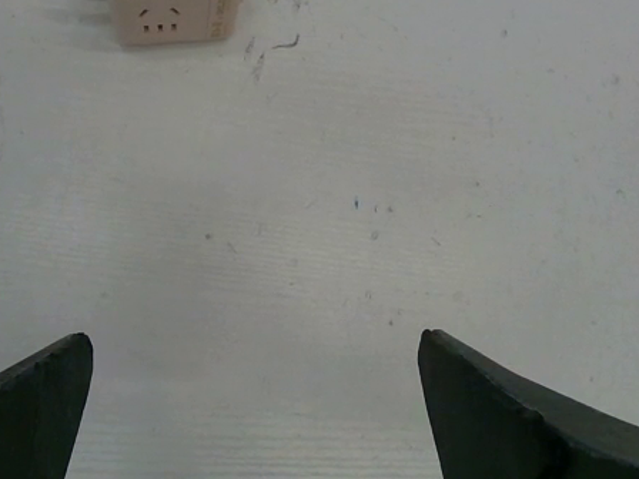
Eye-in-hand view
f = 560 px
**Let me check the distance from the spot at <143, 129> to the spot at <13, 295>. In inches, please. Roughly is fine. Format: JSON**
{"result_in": 4}

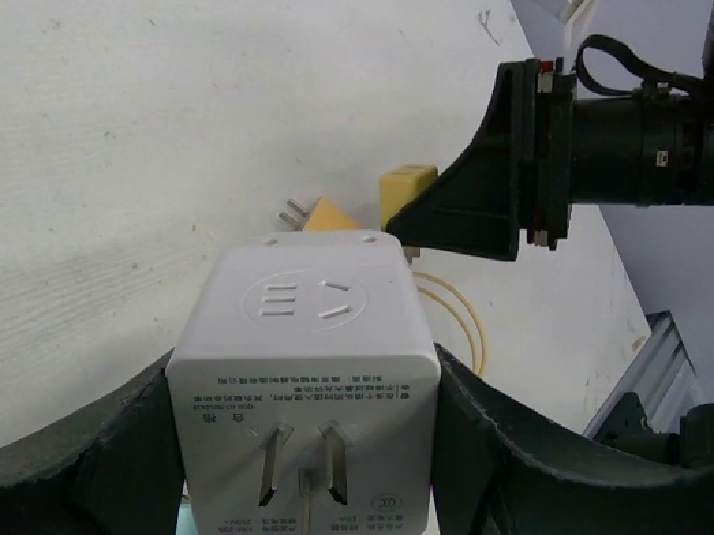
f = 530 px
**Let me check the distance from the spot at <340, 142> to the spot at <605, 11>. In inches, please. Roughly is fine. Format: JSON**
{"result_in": 19}

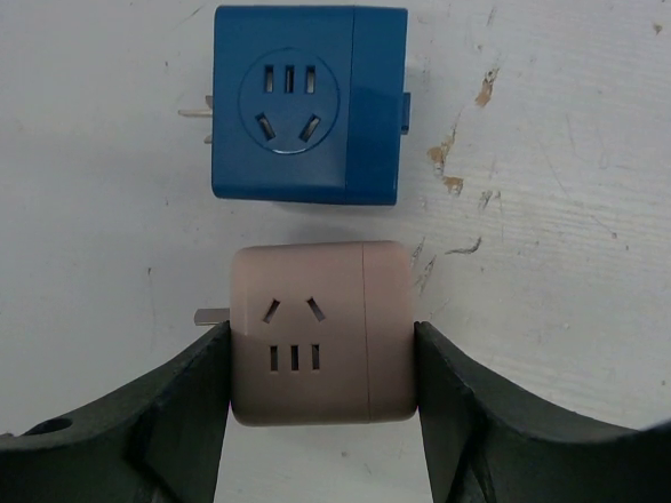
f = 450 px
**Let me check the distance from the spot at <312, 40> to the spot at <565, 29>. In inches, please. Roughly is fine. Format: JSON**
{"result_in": 4}

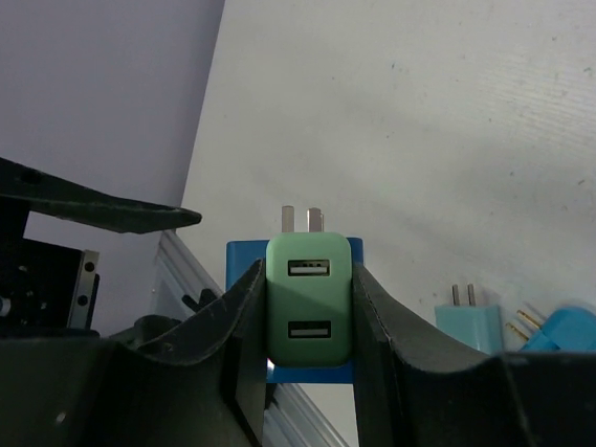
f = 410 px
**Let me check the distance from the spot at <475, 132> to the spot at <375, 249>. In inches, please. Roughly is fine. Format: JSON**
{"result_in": 5}

